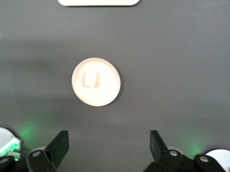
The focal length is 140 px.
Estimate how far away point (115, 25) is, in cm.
51.5
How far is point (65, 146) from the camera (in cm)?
14.5
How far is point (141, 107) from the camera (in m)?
0.586
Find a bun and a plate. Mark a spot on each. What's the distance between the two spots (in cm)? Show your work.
Bun: pixel (90, 79), depth: about 53.2 cm
Plate: pixel (107, 94), depth: about 57.2 cm
Offset in the image plane: about 8.9 cm
Depth offset = 57.2 - 53.2 = 4.0 cm
Straight-line distance = sqrt(offset in the image plane^2 + depth offset^2) = sqrt(8.9^2 + 4.0^2) = 9.8 cm
